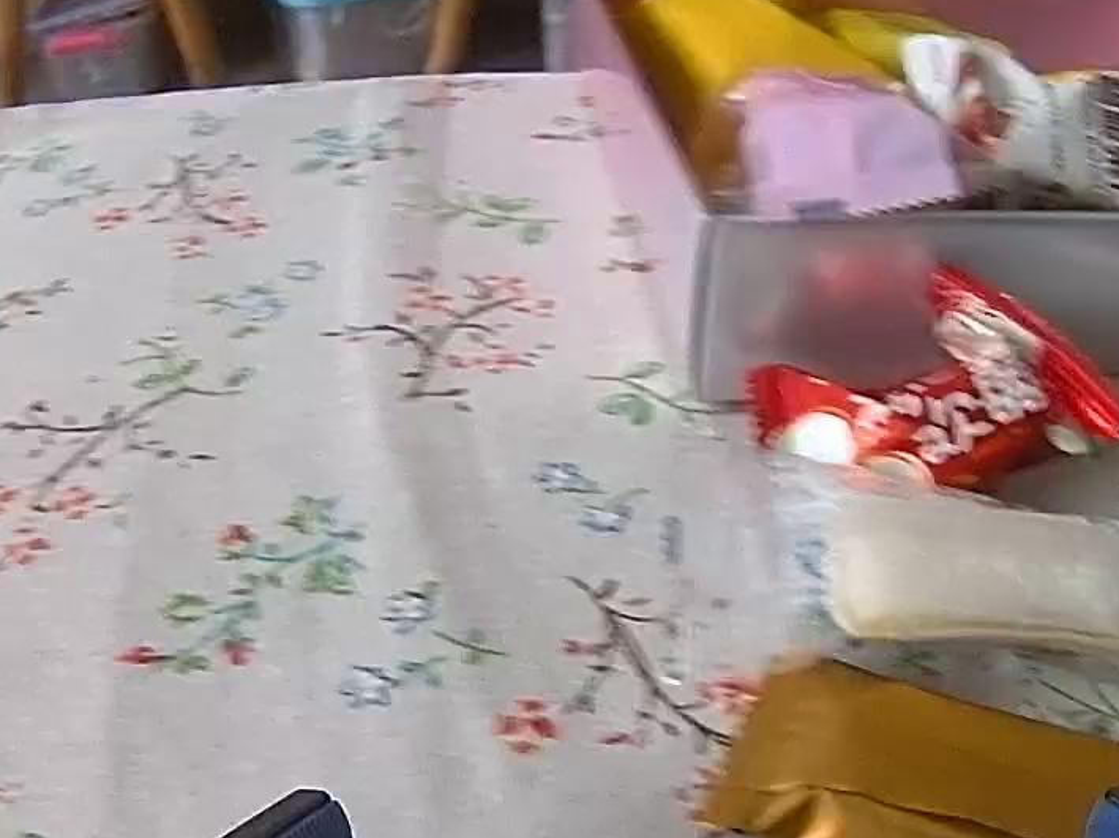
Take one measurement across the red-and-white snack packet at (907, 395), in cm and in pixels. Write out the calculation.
Actual span: about 6.6 cm
Opposite edges: (765, 444), (1068, 341)
Span in the image = sqrt((1068 - 765)^2 + (444 - 341)^2) = 320 px
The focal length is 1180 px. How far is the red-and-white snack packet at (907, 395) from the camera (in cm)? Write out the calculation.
Distance = focal length * actual span / span in the image = 1180 * 6.6 / 320 = 24.3 cm
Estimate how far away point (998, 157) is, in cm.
26.8
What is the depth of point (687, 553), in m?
0.228
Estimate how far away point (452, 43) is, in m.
1.047
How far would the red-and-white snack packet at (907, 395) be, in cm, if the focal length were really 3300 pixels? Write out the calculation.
Distance = focal length * actual span / span in the image = 3300 * 6.6 / 320 = 68.1 cm
